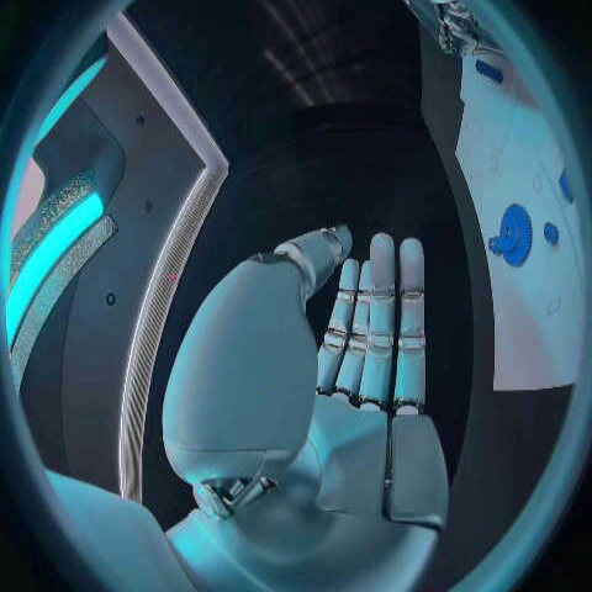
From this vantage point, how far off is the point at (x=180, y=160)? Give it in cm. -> 124.1 cm.
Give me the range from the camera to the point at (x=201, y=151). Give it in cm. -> 142.3 cm.
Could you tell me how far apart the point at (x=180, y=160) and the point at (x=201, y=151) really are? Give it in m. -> 0.293 m.
